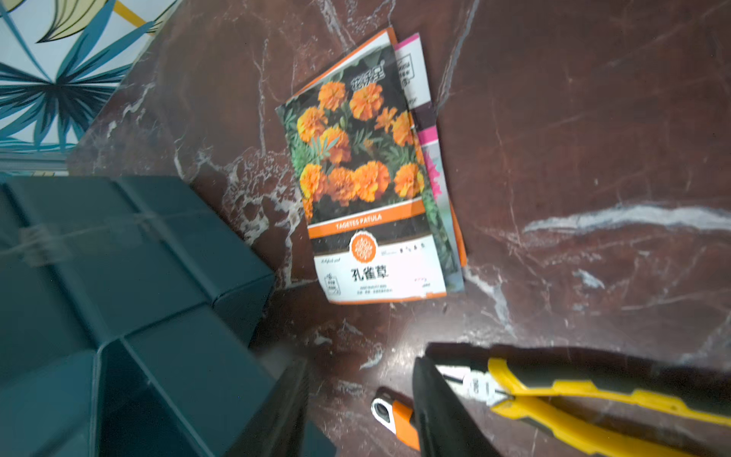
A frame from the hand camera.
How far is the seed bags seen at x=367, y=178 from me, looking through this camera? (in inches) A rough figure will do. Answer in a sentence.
The camera depth at the seed bags is 8 inches.
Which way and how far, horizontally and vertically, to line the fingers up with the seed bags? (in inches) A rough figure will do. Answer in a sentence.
Getting the TCP in line with the seed bags takes 0 inches to the right and 1 inch up.
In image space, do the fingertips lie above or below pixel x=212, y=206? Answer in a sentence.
The fingertips appear below pixel x=212, y=206 in the photo.
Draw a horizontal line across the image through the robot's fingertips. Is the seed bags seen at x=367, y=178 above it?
Yes.
